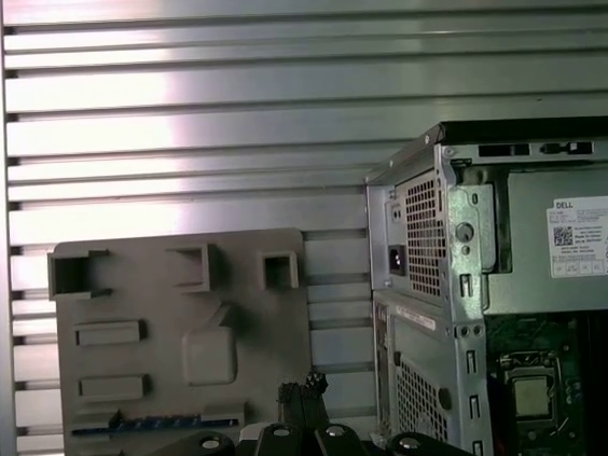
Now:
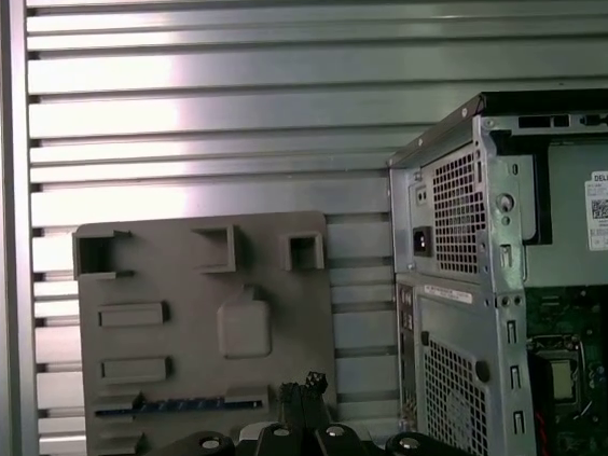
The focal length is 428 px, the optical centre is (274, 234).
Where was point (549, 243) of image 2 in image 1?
[509, 271]
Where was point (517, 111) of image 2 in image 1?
[477, 140]
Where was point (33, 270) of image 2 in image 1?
[12, 288]
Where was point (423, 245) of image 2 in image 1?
[398, 263]
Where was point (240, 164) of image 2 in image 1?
[218, 181]
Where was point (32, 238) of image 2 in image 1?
[11, 257]
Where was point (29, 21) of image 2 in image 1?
[7, 39]
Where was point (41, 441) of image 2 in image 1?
out of view
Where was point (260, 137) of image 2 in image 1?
[237, 154]
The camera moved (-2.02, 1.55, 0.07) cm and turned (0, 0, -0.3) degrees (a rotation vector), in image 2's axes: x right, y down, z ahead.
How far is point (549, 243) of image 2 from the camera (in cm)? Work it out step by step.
In image 1: (509, 271)
Lens distortion: small
With the camera's turn undone = (509, 271) rotated by (0, 0, 0.3) degrees = (509, 272)
Parallax in x = 509 - 549 = -40 px
Pixels from centre = 509 - 274 = 235 px
Depth = (focal length * move right - pixels from centre * move ahead) / parallax = (428 * (-2.02) - 235 * 0.07) / (-40) = (-864.56 - 16.45) / (-40) = -881.01 / (-40) = 22.0 cm
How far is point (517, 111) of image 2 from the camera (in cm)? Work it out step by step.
In image 1: (477, 140)
Lens distortion: small
With the camera's turn undone = (477, 140) rotated by (0, 0, 0.3) degrees = (477, 141)
Parallax in x = 477 - 517 = -40 px
Pixels from centre = 477 - 274 = 203 px
Depth = (focal length * move right - pixels from centre * move ahead) / parallax = (428 * (-2.02) - 203 * 0.07) / (-40) = (-864.56 - 14.21) / (-40) = -878.77 / (-40) = 22.0 cm
